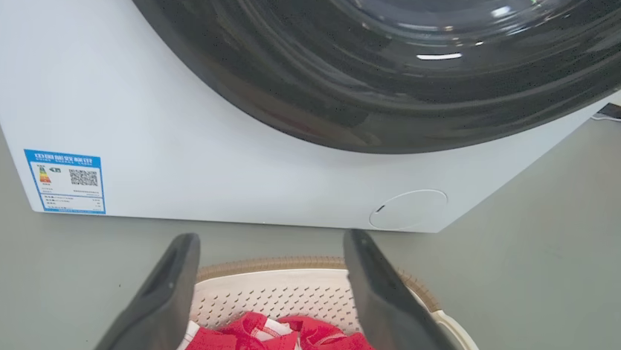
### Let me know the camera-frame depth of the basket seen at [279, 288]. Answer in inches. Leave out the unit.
15.0

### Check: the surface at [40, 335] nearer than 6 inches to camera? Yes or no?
No.

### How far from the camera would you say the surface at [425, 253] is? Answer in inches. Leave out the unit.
25.6

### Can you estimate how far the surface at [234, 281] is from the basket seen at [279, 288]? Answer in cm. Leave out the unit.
5.8

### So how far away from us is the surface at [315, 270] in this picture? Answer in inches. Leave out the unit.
14.7

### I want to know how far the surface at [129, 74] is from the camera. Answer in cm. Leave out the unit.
29.7

